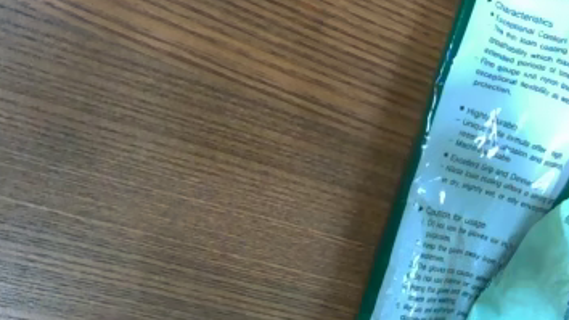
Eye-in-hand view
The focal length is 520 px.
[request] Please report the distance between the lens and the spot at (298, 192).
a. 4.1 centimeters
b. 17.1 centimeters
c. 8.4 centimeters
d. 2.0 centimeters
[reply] b. 17.1 centimeters
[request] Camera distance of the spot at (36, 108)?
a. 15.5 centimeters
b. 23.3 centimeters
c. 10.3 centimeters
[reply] a. 15.5 centimeters
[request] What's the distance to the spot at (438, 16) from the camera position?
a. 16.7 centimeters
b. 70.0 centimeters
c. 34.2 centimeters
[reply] a. 16.7 centimeters
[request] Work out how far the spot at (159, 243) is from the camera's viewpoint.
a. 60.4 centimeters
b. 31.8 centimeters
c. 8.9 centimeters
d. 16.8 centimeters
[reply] d. 16.8 centimeters
